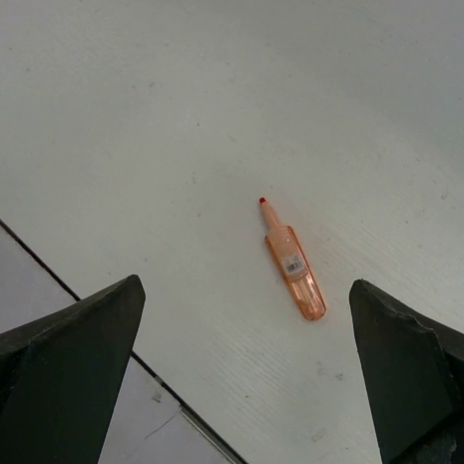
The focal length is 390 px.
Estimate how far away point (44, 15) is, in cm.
41.9
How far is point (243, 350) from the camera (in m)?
0.345
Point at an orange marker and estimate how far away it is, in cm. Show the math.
Location: (282, 241)
Edges: (260, 198), (319, 318)
Span in the image = sqrt((319 - 260)^2 + (318 - 198)^2) = 134 px
Actual span ≈ 11.8 cm
Distance from the camera = focal length * actual span / span in the image = 390 * 11.8 / 134 = 34.3 cm
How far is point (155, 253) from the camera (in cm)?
36.7
